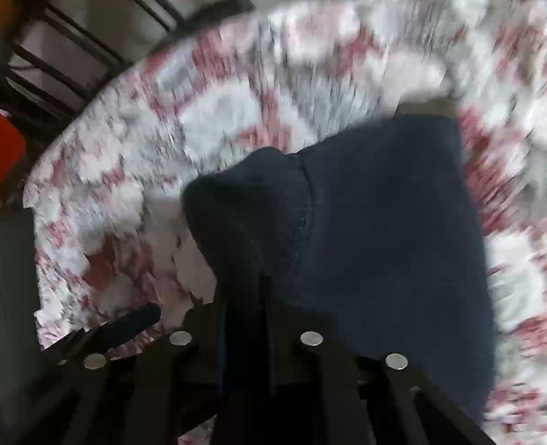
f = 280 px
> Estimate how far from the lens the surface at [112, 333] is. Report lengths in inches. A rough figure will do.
6
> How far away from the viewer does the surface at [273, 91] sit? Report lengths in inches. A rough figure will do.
10
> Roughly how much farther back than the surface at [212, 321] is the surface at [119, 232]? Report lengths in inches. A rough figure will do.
8
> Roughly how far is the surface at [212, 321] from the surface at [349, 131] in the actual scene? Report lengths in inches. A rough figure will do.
7
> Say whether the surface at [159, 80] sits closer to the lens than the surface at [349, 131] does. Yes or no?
no
